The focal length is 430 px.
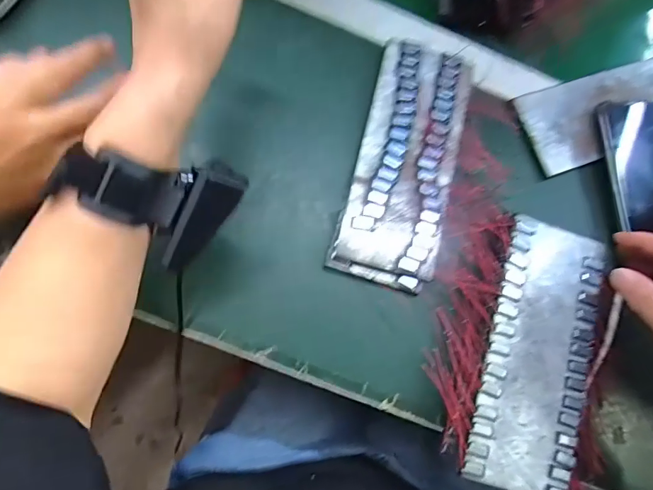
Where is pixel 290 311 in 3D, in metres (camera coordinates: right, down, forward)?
(-0.028, 0.052, 0.338)

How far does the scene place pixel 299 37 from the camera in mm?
385

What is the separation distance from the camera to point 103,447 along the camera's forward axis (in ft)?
3.036

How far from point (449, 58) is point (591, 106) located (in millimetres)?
148

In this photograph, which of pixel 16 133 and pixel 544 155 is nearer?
pixel 16 133

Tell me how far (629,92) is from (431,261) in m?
0.275

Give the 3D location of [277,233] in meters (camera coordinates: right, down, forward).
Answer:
(-0.040, -0.009, 0.345)

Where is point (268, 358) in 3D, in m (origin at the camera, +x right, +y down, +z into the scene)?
(-0.044, 0.086, 0.326)

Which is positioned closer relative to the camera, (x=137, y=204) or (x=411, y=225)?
(x=137, y=204)

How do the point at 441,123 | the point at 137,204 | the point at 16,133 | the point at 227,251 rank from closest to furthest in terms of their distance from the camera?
the point at 137,204, the point at 16,133, the point at 227,251, the point at 441,123

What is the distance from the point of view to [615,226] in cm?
37.9

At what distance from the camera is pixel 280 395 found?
0.495 m

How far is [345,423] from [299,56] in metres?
0.378

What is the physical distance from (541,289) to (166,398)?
0.885 metres

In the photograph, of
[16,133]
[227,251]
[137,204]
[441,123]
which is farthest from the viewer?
[441,123]

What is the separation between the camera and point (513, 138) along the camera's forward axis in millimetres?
387

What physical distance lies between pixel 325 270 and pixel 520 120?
0.758ft

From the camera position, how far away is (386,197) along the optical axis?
1.143ft

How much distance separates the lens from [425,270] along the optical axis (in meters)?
0.341

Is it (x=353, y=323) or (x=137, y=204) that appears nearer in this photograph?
(x=137, y=204)

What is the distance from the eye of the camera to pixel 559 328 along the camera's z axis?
33.1 cm

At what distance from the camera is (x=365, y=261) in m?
0.340
